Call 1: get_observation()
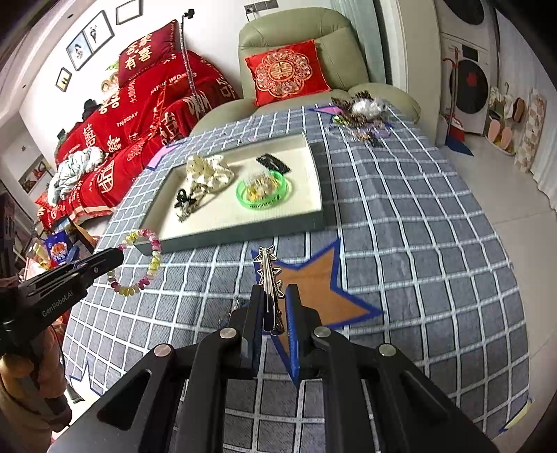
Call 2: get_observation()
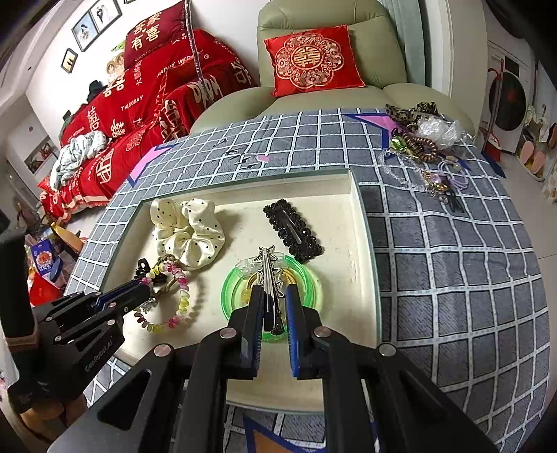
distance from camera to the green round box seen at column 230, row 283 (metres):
0.190
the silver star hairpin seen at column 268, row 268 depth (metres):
0.141
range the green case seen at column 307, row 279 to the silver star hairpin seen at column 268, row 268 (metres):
0.046
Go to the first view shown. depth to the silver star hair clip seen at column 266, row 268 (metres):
0.139
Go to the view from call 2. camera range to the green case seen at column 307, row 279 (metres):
0.173
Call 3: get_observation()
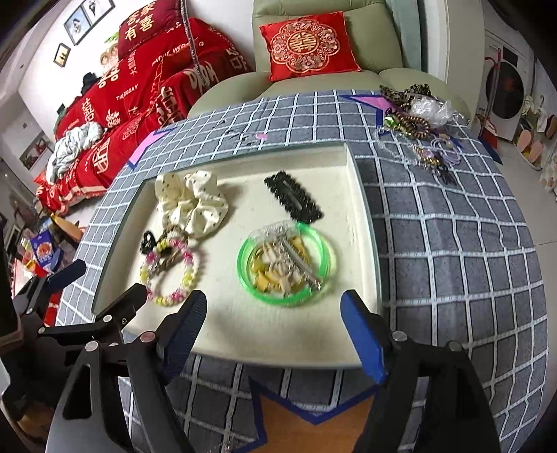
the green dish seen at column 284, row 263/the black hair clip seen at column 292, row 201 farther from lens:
black hair clip
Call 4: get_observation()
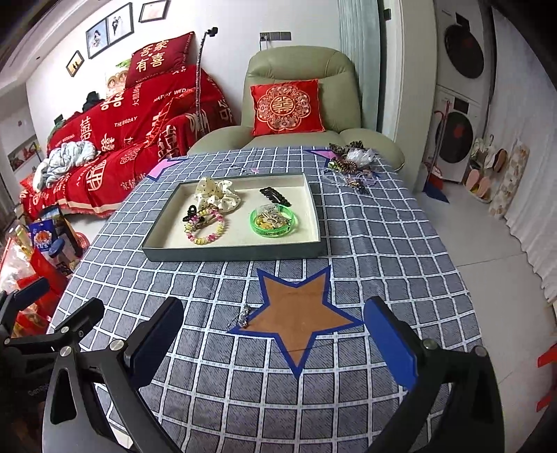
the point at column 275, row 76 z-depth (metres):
1.121
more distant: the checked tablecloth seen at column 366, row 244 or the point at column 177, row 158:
point at column 177, row 158
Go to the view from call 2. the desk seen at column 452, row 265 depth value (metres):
0.147
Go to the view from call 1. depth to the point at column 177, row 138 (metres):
0.987
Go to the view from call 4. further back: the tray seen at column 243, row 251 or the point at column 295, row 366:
tray seen at column 243, row 251
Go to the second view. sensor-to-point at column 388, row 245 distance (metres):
0.181
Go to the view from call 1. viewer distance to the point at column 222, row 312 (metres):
0.225
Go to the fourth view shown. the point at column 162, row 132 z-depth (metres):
0.952
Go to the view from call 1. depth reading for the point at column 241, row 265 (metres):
0.257
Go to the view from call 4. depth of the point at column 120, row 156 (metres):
1.138
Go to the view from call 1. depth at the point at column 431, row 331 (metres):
0.149
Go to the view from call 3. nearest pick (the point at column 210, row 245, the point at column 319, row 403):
point at column 319, row 403
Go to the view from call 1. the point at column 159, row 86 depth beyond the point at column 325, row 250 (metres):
0.966
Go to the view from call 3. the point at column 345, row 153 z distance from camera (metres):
0.217
